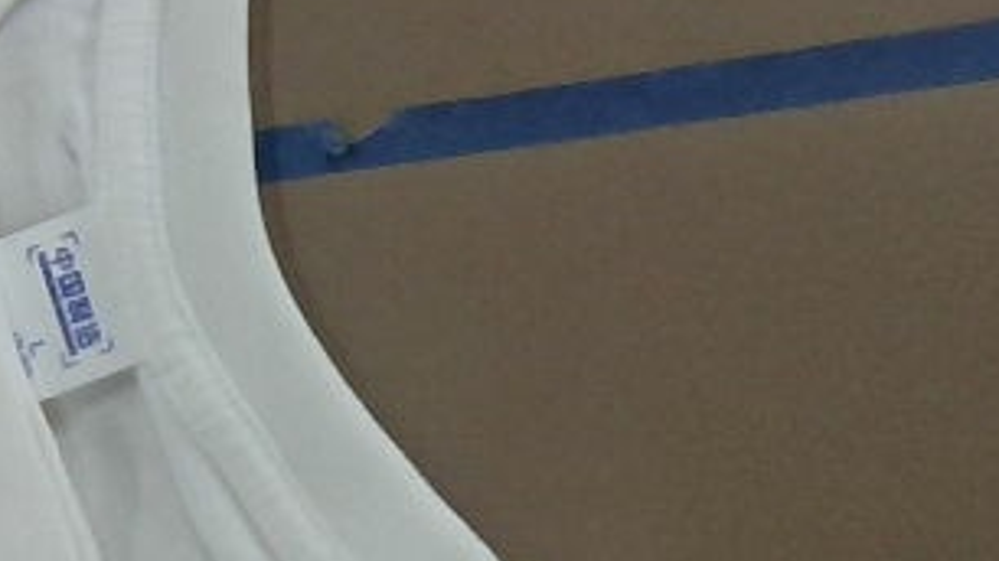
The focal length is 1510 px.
1. The small blue-printed neck label at [44, 265] less wide than 2 inches? (yes/no)
Yes
